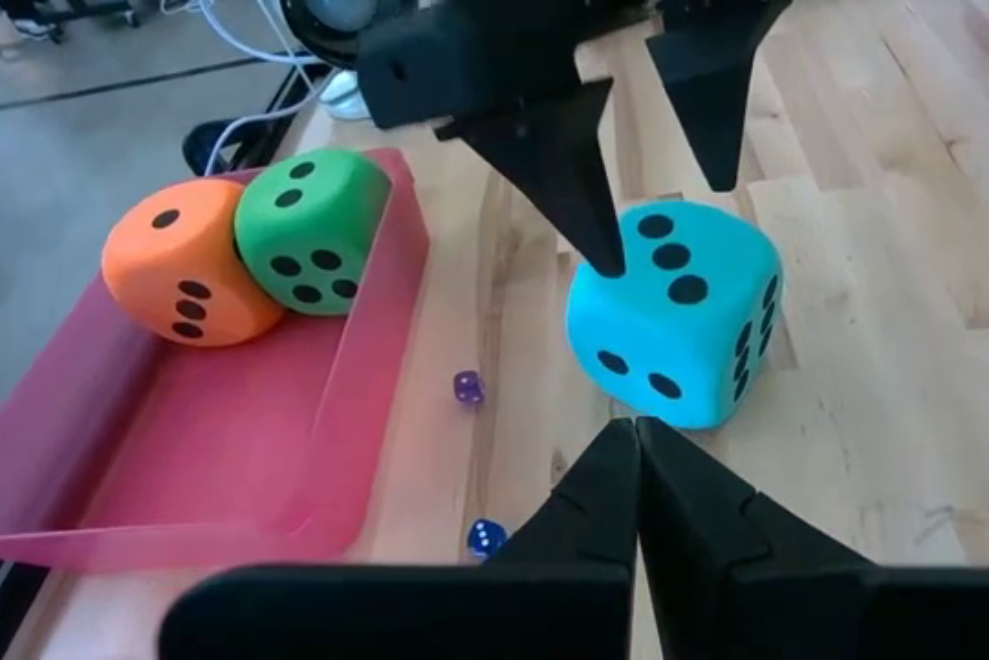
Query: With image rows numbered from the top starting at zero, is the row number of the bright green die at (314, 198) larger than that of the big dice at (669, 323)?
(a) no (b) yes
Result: (a)
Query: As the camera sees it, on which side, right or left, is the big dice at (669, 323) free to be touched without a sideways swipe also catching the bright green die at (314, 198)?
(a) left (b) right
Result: (b)
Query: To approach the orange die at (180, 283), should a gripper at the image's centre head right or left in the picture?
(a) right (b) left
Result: (b)
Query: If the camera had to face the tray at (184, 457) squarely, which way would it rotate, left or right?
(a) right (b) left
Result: (b)
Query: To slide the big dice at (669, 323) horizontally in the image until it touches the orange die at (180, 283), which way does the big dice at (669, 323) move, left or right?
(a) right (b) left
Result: (b)
